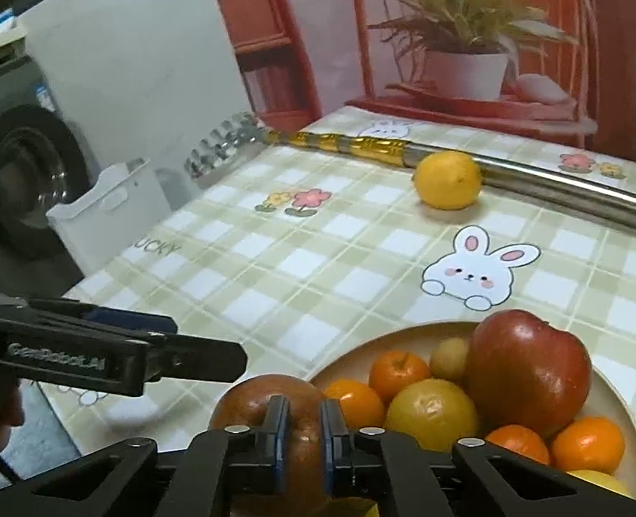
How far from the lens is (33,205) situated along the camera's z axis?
1.290 meters

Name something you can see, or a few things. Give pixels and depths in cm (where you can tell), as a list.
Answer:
- brownish-red apple [259, 402]
- little tan fruit [449, 358]: 24.2 cm
- washing machine [16, 183]: 123.5 cm
- checked table [326, 268]: 38.0 cm
- tan bowl [624, 415]: 18.1 cm
- large red apple [530, 372]: 18.8 cm

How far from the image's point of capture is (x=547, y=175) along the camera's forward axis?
38.1cm

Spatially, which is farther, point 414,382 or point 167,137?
point 167,137

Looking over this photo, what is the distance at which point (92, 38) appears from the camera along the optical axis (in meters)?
1.263

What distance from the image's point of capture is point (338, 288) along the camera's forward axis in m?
0.356

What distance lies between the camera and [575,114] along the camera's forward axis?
0.620m

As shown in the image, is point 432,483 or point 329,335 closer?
point 432,483

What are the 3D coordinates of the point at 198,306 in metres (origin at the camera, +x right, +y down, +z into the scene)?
(-0.102, 0.040, 0.379)

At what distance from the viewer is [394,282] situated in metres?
0.347

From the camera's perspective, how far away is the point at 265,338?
1.076 ft

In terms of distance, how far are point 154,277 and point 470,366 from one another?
325 mm

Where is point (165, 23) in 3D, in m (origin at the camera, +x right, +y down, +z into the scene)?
(-0.474, -0.759, 1.257)

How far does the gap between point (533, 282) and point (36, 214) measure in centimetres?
142.7

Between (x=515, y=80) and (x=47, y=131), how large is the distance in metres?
1.351

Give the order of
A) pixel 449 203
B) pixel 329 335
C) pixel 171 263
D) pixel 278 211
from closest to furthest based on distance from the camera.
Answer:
pixel 329 335 < pixel 449 203 < pixel 171 263 < pixel 278 211

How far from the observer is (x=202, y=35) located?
1.285 m

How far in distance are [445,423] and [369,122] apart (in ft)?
1.785
